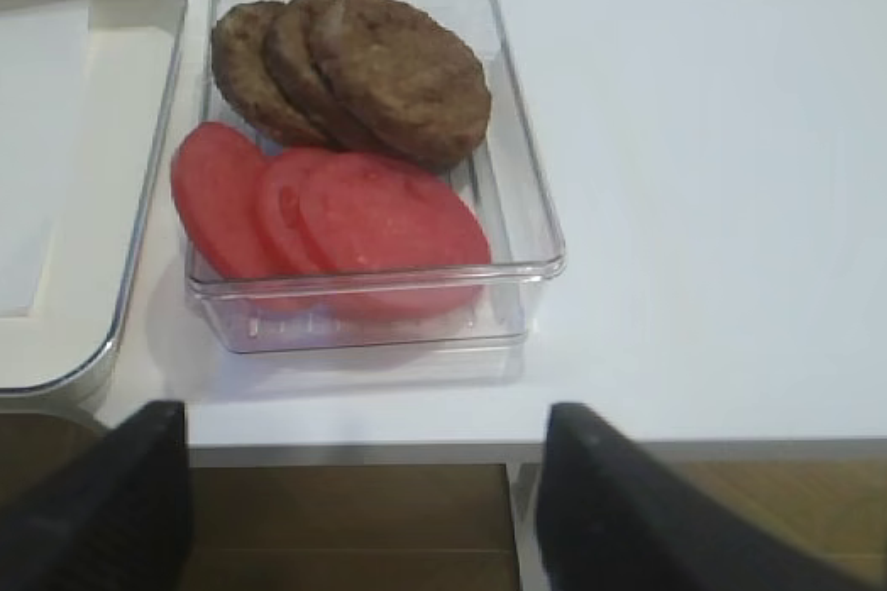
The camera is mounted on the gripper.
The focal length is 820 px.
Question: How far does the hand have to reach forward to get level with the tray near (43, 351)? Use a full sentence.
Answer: To be level with the tray near (43, 351), the gripper must still advance 18.8 centimeters.

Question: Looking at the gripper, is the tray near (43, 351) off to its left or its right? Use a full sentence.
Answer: With respect to the fingers, the tray near (43, 351) is located on the left.

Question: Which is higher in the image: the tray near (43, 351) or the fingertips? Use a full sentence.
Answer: In the image, the tray near (43, 351) appears higher than the fingertips.

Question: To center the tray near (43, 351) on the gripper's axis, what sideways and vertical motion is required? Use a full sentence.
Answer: The gripper should go 12.5 centimeters to the left and 7.2 centimeters down.

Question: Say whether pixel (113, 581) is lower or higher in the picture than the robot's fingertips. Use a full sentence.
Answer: In the picture, pixel (113, 581) appears lower than the robot's fingertips.

